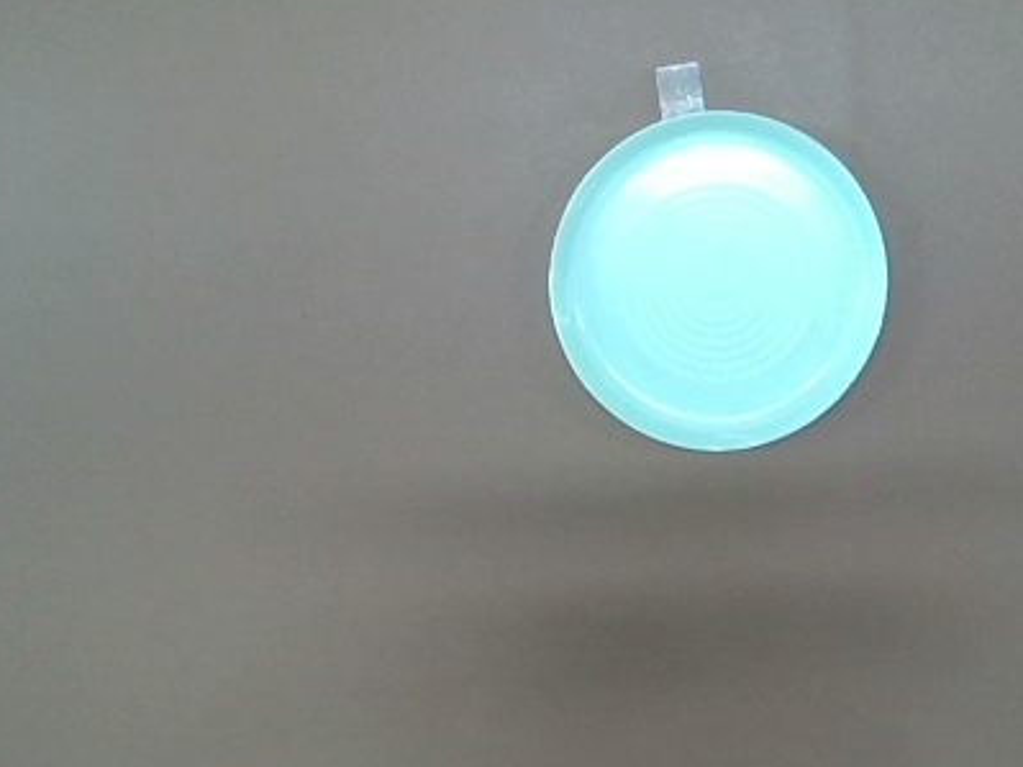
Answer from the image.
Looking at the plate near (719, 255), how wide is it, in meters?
around 0.186 m
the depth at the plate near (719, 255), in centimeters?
around 55.0 cm
